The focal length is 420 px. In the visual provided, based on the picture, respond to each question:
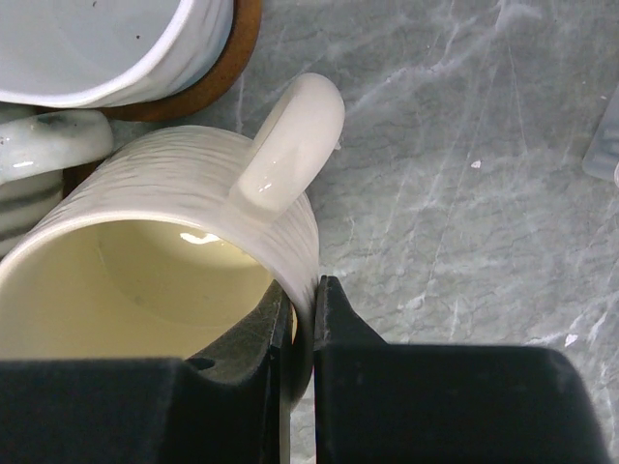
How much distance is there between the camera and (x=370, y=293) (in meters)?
0.240

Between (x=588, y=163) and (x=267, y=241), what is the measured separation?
0.653ft

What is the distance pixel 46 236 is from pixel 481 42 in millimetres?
203

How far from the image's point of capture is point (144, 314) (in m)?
0.184

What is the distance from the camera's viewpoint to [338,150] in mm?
215

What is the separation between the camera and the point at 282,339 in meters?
0.087

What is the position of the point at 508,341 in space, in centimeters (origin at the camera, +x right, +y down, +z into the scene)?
(12.4, 6.8, 25.5)

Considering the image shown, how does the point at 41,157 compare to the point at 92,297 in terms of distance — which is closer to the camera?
the point at 41,157

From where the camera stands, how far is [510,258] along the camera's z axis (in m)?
0.239

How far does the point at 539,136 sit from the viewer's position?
219 millimetres

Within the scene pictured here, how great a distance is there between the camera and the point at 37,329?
0.441ft

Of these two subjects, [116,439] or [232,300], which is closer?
[116,439]

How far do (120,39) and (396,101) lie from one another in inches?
5.15

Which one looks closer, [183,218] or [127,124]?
[183,218]

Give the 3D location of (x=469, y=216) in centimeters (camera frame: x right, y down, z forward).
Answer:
(8.9, -0.9, 23.0)

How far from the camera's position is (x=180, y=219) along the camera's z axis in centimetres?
10.3

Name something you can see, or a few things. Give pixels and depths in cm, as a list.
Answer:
- cream cup (151, 179): 11.8 cm

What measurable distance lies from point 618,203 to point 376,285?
14.8cm
